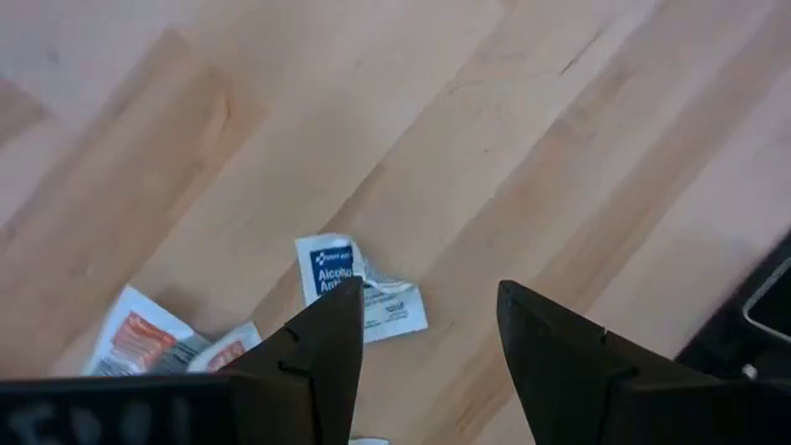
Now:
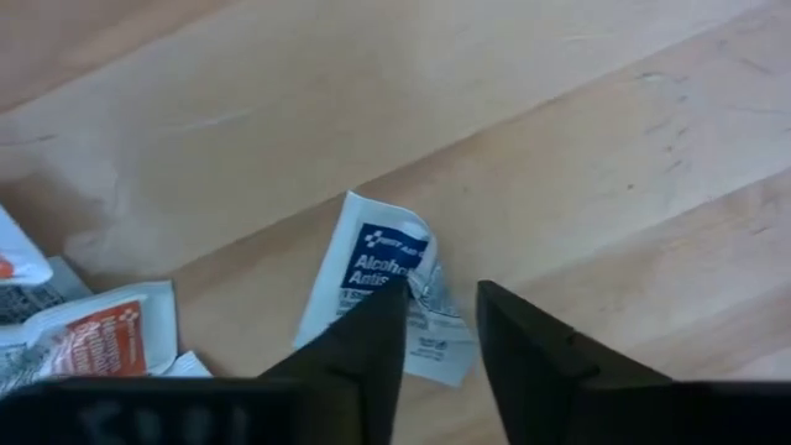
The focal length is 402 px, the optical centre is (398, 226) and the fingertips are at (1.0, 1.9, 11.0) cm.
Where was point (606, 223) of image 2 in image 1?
[483, 178]
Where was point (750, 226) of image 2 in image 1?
[581, 138]
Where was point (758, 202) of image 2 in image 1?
[574, 121]
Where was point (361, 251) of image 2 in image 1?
[318, 269]
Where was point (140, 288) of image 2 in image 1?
[238, 331]
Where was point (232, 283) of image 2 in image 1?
[283, 310]
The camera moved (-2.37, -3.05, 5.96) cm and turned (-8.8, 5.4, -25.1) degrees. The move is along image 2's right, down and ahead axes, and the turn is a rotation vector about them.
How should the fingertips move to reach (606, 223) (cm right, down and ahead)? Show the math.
In image 1: (483, 178)
Lens distortion: small
With the camera's turn undone = (483, 178) rotated by (8.8, -5.4, 25.1) degrees = (472, 150)
Disparity in x = 472 − 606 = -134 px
Pixels from centre = 472 − 398 = 74 px
Depth = (focal length × move right − pixels from centre × move ahead) / disparity = (402 × (-2.37) − 74 × 5.96) / (-134) = (-952.74 − 441.04) / (-134) = -1393.78 / (-134) = 10.4 cm
Right of the camera = (x − centre x) × depth / focal length = (606 − 398) × 10.4 / 402 = 5.4 cm
Down from the camera = (y − centre y) × depth / focal length = (223 − 226) × 10.4 / 402 = -0.1 cm
Offset = (right, down, depth) − fingertips = (5.4, -0.1, 10.4) − (1.0, 1.9, 11.0) = (4.4, -2.0, -0.6) cm
Is that point where the fingertips would close? no
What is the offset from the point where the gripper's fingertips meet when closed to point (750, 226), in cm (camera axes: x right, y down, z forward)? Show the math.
In image 1: (581, 138)
Lens distortion: small
With the camera's turn undone = (581, 138) rotated by (8.8, -5.4, 25.1) degrees = (575, 156)
Disparity in x = 575 − 750 = -175 px
Pixels from centre = 575 − 398 = 177 px
Depth = (focal length × move right − pixels from centre × move ahead) / disparity = (402 × (-2.37) − 177 × 5.96) / (-175) = (-952.74 − 1054.92) / (-175) = -2007.66 / (-175) = 11.5 cm
Right of the camera = (x − centre x) × depth / focal length = (750 − 398) × 11.5 / 402 = 10.1 cm
Down from the camera = (y − centre y) × depth / focal length = (226 − 226) × 11.5 / 402 = 0.0 cm
Offset = (right, down, depth) − fingertips = (10.1, 0.0, 11.5) − (1.0, 1.9, 11.0) = (9.1, -1.9, 0.5) cm
Is that point where the fingertips would close? no
